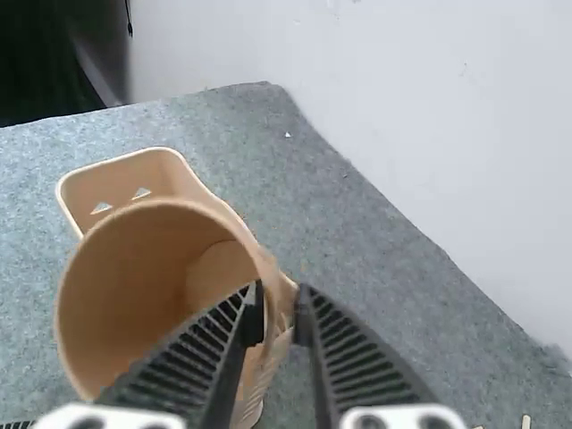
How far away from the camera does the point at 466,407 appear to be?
1.134ft

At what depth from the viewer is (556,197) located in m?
0.346

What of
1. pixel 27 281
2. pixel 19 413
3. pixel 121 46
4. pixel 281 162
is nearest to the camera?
pixel 19 413

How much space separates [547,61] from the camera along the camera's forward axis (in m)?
0.319

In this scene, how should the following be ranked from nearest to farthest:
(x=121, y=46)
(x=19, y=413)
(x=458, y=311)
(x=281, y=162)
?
(x=19, y=413), (x=458, y=311), (x=281, y=162), (x=121, y=46)

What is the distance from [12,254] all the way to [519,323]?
490 millimetres

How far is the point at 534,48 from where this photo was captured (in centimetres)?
32.4

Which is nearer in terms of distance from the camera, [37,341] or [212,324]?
[212,324]

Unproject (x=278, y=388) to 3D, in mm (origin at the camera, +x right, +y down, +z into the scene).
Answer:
(-13, 140, 327)

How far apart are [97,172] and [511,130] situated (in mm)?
334

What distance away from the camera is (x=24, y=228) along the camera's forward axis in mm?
383

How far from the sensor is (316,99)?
556mm

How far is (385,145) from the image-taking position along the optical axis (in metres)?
0.480

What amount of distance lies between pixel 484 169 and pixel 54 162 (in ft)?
1.480

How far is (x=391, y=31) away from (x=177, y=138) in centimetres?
28.1

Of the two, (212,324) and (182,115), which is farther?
(182,115)

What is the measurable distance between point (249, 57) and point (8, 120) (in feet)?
3.069

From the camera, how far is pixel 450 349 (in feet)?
1.247

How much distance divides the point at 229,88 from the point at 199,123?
9.6 cm

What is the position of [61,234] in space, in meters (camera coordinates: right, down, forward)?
(-0.222, 0.018, 0.385)

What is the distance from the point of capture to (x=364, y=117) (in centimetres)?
49.5

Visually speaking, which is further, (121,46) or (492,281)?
(121,46)

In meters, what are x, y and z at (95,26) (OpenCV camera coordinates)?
(-0.660, -0.625, 1.337)
